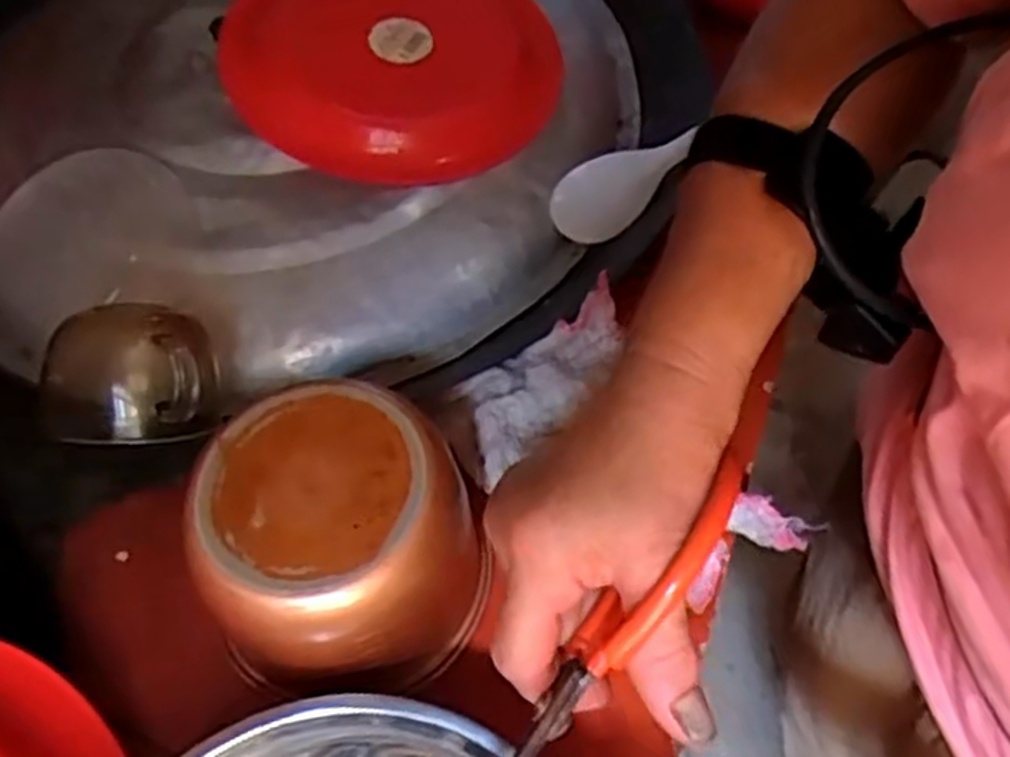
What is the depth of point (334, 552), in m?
0.36
